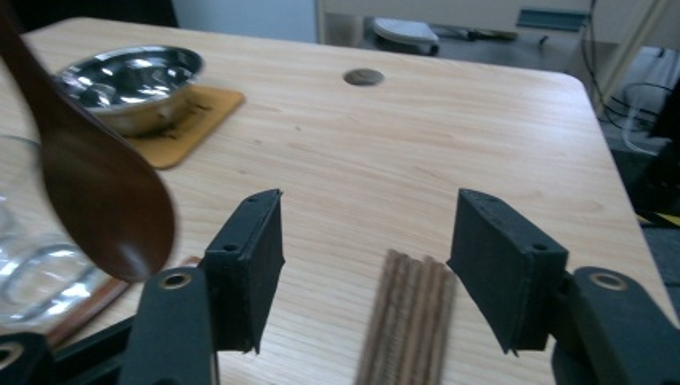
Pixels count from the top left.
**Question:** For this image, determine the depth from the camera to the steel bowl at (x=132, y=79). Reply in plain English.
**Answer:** It's about 36 cm away.

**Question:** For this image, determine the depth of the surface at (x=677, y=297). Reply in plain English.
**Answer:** It's about 84 cm away.

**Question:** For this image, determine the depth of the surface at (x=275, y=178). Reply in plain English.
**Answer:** It's about 29 cm away.

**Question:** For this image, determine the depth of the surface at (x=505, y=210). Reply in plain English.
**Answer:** It's about 9 cm away.

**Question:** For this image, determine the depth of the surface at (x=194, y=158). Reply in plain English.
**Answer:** It's about 31 cm away.

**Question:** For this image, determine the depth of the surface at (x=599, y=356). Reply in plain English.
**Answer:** It's about 5 cm away.

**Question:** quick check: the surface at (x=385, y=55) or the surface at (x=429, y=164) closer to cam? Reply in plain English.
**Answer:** The surface at (x=429, y=164) is closer.

